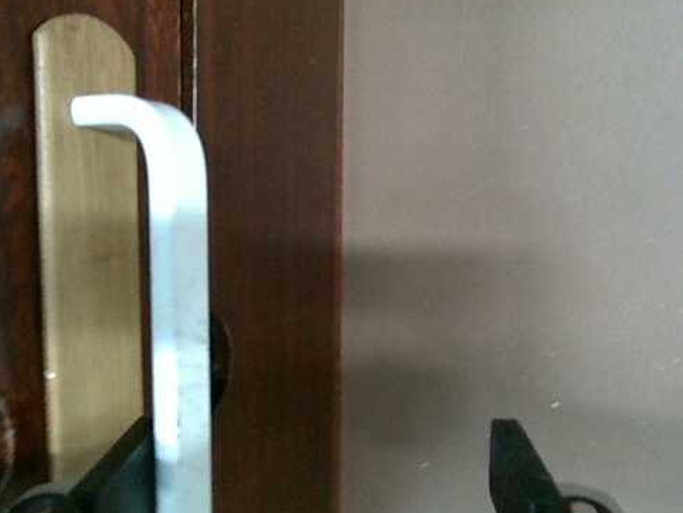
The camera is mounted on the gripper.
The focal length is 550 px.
### Which sits in front relative to the camera, the handle @ (180, 360) or the point at (553, 360)?
The handle @ (180, 360)

### How far back is the point at (241, 363) relative to the point at (173, 187), as seen by the camera?
84 millimeters

### Verify: the point at (669, 201) has smaller depth from the camera than the point at (328, 139). Return a boolean.
True

